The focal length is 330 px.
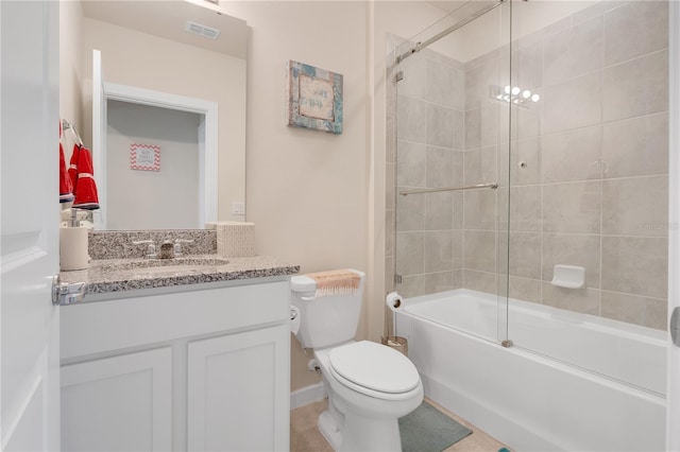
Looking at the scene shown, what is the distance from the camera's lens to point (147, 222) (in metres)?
1.53

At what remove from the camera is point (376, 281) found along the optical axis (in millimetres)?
2189

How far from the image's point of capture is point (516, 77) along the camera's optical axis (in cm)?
205

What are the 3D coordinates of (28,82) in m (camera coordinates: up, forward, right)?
(0.19, 0.45, -0.42)

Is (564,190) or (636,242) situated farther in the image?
(564,190)

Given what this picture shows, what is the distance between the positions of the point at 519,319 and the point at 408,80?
65.0 inches

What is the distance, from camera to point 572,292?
191cm

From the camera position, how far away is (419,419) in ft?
5.82

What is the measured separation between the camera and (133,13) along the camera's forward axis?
57.4 inches

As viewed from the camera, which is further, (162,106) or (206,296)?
(162,106)

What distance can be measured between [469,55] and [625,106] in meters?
0.92

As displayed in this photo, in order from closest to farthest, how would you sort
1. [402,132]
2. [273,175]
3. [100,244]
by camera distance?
[100,244] → [273,175] → [402,132]

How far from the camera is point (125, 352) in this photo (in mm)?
985

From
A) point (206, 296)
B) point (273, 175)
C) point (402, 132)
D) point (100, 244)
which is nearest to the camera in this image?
point (206, 296)

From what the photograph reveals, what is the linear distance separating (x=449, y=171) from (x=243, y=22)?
5.01 ft

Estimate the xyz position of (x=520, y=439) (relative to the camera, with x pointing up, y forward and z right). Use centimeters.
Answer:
(-99, 152, 83)

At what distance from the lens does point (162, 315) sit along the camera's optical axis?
103 cm

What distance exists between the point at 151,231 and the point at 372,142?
4.51 feet

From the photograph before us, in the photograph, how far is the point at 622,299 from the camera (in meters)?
1.71

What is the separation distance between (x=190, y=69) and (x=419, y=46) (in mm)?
1491

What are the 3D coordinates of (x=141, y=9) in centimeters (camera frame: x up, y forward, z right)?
(97, 147, -88)

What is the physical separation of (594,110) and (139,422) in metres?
2.51

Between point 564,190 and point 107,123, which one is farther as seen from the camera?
point 564,190
